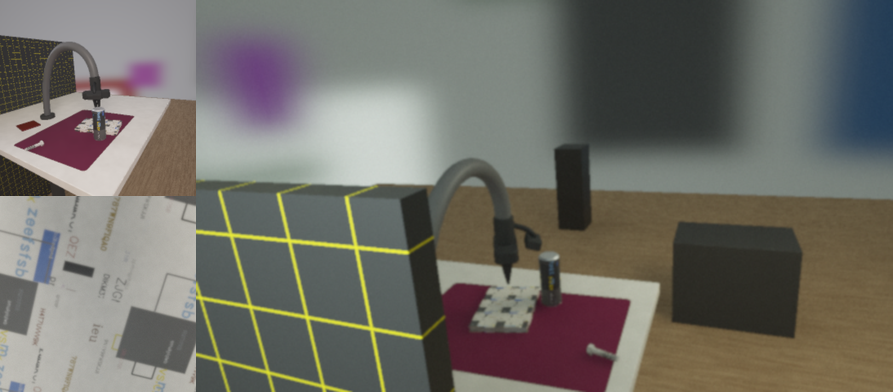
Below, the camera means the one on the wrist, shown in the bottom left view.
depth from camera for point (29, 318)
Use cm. ~16.8 cm
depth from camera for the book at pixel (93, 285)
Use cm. ~16.3 cm
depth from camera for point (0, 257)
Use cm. ~16.0 cm
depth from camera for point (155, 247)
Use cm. ~15.7 cm
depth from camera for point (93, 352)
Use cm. ~17.3 cm
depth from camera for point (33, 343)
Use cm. ~17.2 cm
